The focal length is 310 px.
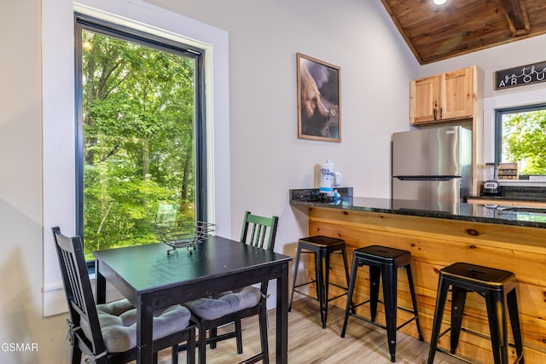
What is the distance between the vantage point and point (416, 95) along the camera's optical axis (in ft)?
13.7

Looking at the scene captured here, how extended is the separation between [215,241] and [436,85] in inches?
141

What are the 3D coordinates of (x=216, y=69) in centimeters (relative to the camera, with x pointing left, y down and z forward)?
(43, -86, 235)

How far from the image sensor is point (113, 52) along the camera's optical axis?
199cm

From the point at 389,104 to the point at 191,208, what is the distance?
2.88 metres

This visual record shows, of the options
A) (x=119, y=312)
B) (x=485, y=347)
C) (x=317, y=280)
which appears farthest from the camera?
(x=317, y=280)

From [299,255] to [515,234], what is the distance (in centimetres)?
149

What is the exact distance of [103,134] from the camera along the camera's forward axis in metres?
1.96

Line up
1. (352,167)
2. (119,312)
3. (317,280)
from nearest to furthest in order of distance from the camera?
1. (119,312)
2. (317,280)
3. (352,167)

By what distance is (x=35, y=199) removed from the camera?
1687 millimetres

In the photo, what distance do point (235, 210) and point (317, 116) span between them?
51.0 inches

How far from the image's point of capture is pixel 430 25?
12.6ft

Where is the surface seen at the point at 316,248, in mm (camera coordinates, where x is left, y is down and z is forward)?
(-337, 520, 2396)

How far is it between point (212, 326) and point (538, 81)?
4270 mm

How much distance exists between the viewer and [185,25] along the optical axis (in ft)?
7.16

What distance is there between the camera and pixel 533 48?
3510 millimetres

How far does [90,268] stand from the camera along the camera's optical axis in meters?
1.89

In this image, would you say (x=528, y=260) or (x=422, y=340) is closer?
(x=528, y=260)

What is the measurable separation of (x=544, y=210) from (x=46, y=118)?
3.76m

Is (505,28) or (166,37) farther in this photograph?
(505,28)

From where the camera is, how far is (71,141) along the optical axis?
1.77m

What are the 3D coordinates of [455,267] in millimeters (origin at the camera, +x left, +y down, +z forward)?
(-1052, 493, 1771)

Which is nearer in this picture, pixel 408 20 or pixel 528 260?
pixel 528 260
